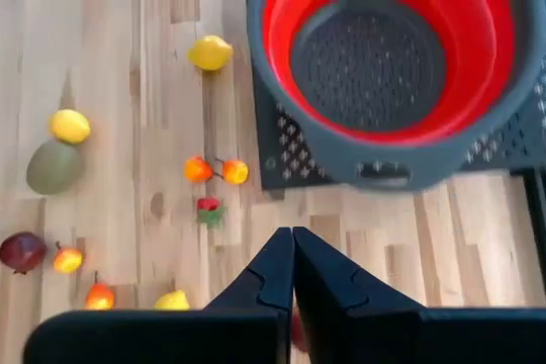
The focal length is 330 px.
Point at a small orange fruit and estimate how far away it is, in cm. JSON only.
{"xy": [199, 172], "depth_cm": 41.7}
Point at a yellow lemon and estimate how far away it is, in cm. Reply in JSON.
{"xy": [69, 122], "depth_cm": 42.0}
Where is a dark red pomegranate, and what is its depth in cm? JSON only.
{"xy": [23, 249], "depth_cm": 39.7}
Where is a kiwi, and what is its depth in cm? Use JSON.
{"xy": [55, 167], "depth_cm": 40.9}
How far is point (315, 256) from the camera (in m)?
0.081
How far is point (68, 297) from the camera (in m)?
0.423
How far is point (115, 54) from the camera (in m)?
0.472
